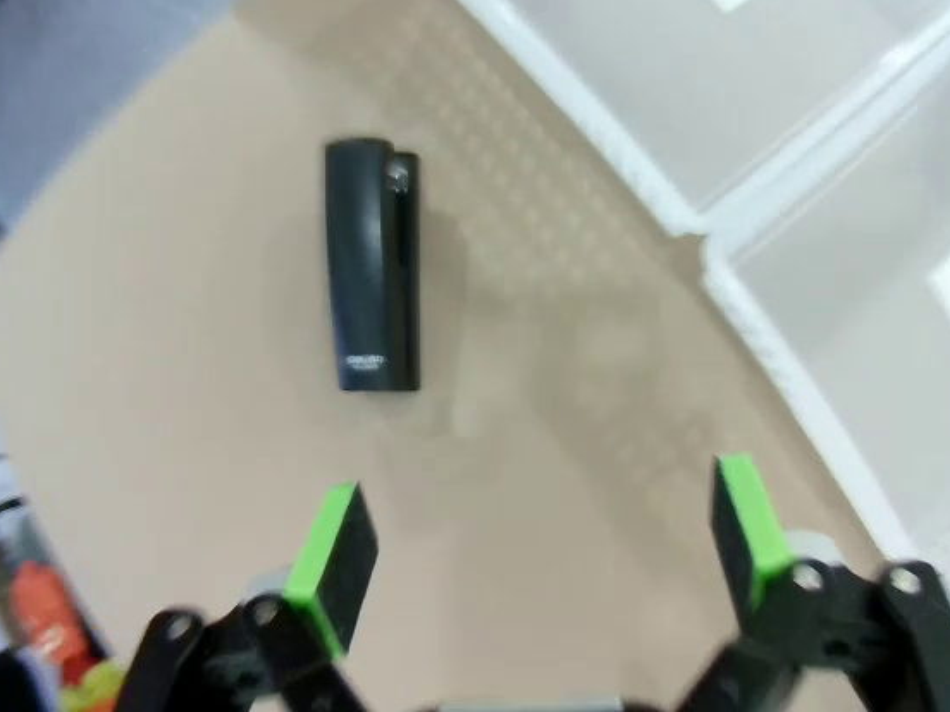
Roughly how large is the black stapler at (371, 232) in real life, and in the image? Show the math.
Real span: about 11.0 cm
Opposite edges: (371, 138), (373, 389)
Span in the image = sqrt((373 - 371)^2 + (389 - 138)^2) = 251 px
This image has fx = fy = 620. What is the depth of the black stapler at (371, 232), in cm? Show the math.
Distance = focal length * real span / span in the image = 620 * 11.0 / 251 = 27.2 cm
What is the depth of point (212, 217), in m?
0.330
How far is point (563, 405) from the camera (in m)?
0.292
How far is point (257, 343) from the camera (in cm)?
31.9
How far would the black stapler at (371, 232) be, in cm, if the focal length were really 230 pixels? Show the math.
Distance = focal length * real span / span in the image = 230 * 11.0 / 251 = 10.1 cm
